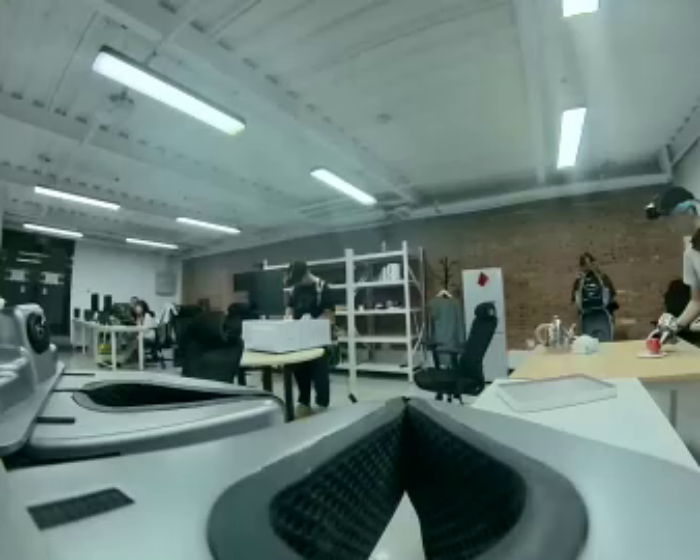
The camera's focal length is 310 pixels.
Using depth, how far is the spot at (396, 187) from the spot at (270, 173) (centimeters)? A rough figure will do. ~173 centimetres
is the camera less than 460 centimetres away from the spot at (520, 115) yes
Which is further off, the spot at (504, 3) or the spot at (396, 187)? the spot at (396, 187)
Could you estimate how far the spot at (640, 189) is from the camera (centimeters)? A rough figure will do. ~307 centimetres
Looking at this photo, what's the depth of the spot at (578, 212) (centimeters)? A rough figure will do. ~359 centimetres
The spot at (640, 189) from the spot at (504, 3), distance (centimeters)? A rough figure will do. ~359 centimetres
